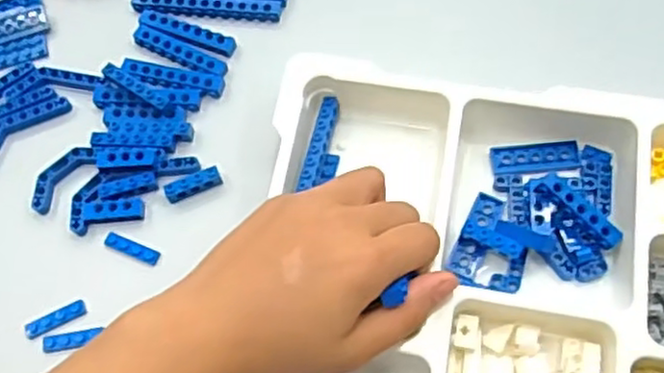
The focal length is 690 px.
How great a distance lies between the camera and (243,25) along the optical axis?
0.427m

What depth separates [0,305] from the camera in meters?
0.367

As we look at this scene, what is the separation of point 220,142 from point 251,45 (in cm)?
6.8

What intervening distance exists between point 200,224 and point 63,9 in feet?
0.583

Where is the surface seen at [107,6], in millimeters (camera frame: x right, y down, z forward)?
(-143, -115, 437)

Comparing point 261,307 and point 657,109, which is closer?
point 261,307

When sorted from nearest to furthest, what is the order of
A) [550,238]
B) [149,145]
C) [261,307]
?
[261,307] → [550,238] → [149,145]

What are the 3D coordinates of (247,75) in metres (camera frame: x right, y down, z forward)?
(-0.051, -0.068, 0.418)

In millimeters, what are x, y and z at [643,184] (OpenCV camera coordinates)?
(156, -1, 344)

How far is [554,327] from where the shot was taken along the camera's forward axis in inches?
13.44

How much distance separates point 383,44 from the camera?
43.3 centimetres

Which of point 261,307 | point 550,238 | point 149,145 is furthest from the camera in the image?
point 149,145

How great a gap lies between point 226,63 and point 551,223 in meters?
0.209

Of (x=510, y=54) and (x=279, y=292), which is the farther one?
(x=510, y=54)

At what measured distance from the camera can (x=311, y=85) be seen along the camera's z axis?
1.242 feet

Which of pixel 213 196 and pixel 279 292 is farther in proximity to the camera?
pixel 213 196

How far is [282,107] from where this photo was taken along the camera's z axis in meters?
0.371

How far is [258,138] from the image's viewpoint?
1.313ft

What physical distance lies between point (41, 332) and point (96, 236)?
57mm

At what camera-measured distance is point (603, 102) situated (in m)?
0.360

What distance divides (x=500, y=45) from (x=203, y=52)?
7.19 inches

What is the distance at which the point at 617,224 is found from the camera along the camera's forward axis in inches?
13.95
